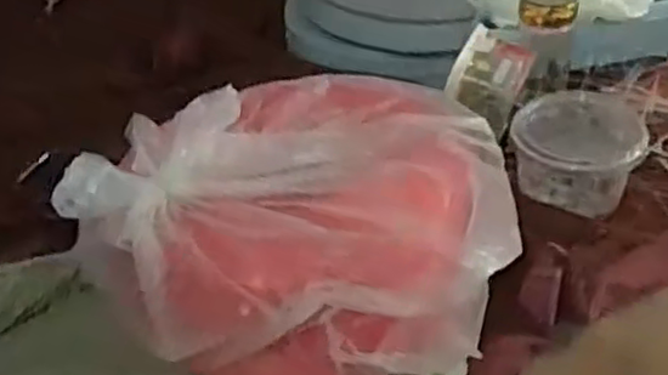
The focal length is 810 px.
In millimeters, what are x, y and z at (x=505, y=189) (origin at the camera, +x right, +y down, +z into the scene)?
(122, 2, 586)

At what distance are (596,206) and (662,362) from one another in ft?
0.54

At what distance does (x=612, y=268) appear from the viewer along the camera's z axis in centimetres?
66.8

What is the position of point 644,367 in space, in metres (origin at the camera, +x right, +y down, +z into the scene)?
(0.225, 0.131, 0.602)

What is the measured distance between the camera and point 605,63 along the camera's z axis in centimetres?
90.2

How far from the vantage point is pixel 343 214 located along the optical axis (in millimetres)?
544

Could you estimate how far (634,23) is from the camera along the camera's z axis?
898 mm

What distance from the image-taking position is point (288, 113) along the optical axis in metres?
0.66

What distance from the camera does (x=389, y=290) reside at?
20.10 inches

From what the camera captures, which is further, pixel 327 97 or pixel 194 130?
pixel 327 97

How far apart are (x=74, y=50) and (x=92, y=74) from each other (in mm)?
43

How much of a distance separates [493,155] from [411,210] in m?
0.12

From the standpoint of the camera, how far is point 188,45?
0.98 metres

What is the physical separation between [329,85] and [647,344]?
1.065ft

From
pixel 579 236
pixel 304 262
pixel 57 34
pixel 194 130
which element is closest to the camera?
pixel 304 262

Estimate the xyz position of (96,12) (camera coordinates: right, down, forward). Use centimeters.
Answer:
(-35.2, -25.9, 119.2)

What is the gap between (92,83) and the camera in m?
1.20

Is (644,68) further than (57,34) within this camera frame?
No

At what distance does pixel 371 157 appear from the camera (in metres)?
0.61

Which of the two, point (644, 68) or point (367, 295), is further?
point (644, 68)

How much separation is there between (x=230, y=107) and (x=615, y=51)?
1.570 feet

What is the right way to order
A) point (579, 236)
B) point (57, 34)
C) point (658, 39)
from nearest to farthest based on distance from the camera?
point (579, 236) → point (658, 39) → point (57, 34)

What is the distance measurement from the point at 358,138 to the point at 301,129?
0.05 metres
